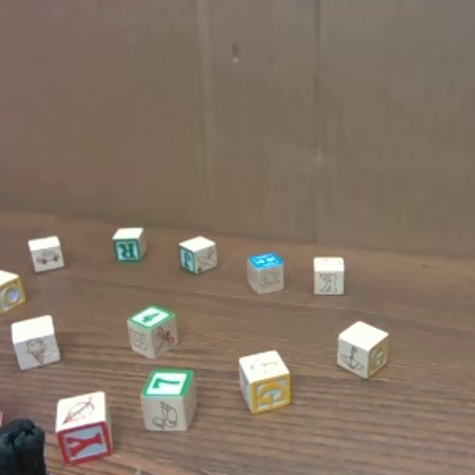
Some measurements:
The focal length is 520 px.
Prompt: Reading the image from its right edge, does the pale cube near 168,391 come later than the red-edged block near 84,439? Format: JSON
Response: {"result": "no"}

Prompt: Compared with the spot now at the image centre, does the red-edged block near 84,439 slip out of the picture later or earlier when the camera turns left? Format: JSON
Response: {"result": "later"}

